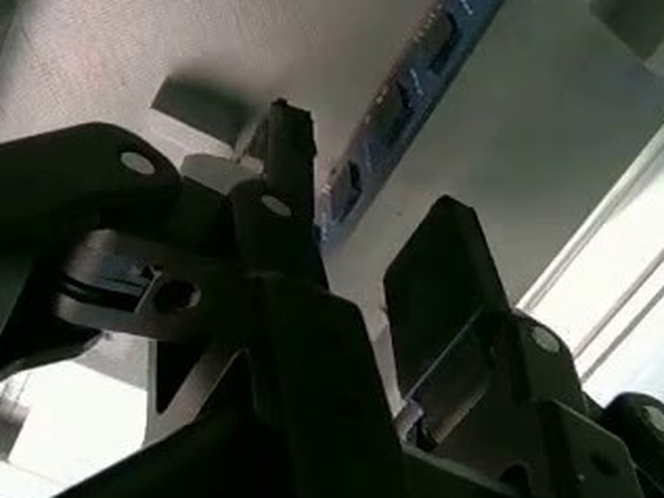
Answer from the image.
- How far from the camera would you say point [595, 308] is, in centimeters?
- Its depth is about 19.4 cm.
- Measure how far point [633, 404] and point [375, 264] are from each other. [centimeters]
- About 6.9 cm apart.
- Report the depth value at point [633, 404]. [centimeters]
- 12.5 cm, roughly.
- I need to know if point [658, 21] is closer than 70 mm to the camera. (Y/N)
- N
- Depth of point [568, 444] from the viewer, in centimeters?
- That's 9.7 cm.
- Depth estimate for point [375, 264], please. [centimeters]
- It's roughly 18.1 cm from the lens.
